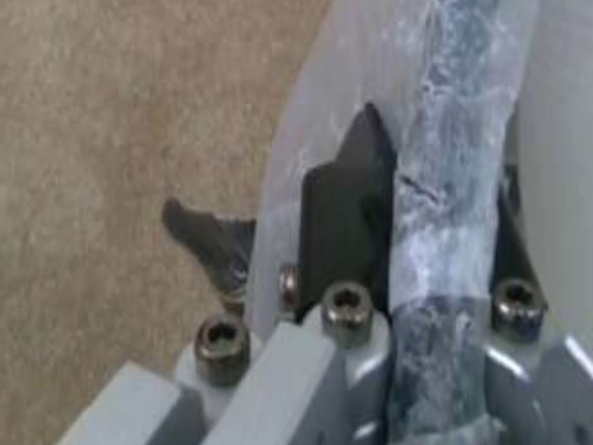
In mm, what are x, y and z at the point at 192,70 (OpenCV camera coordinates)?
(-83, -92, 502)

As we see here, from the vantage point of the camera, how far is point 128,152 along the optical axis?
18.44 inches

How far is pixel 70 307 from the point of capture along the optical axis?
0.421 m

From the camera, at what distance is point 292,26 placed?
0.530 m

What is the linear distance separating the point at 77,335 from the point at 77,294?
0.021m

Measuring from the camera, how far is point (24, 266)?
1.410 feet

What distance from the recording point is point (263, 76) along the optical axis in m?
0.507

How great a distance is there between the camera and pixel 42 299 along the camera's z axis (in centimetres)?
42.2

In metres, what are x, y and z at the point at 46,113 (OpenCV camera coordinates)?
(-0.187, -0.062, 0.477)

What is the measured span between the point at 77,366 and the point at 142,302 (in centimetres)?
4.9

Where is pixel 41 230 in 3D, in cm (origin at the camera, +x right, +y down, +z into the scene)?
(-17.4, 0.3, 44.0)

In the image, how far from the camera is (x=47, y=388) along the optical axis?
0.402 meters

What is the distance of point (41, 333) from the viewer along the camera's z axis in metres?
0.414

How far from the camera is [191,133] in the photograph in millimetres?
480
